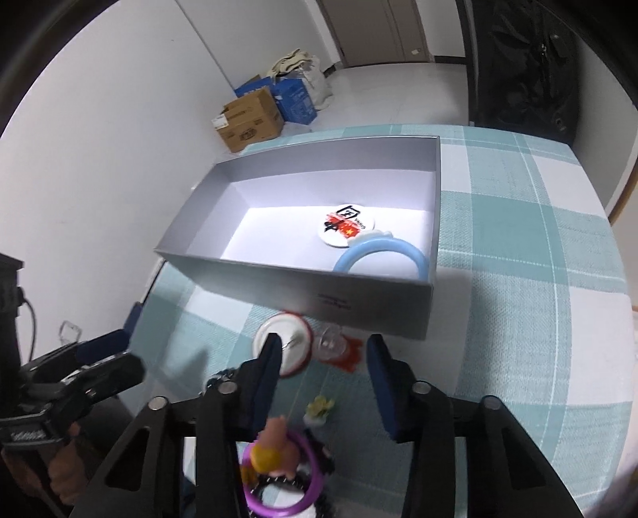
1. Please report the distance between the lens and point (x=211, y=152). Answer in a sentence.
From the viewpoint of this photo, point (x=211, y=152) is 97.8 cm away.
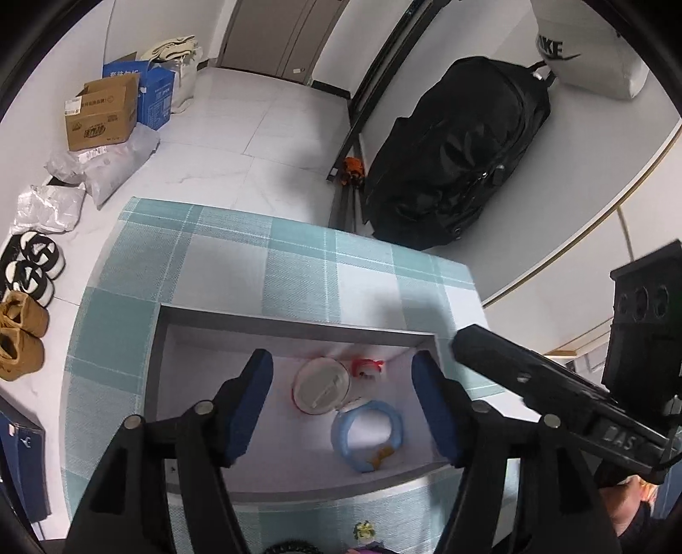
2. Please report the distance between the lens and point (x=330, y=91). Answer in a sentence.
From the viewpoint of this photo, point (x=330, y=91) is 179.5 cm away.
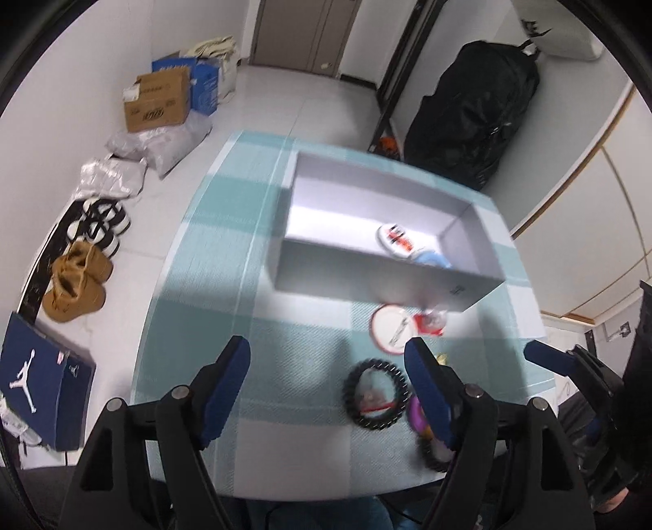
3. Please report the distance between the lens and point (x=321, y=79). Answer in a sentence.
From the viewpoint of this photo, point (x=321, y=79) is 172.7 cm away.
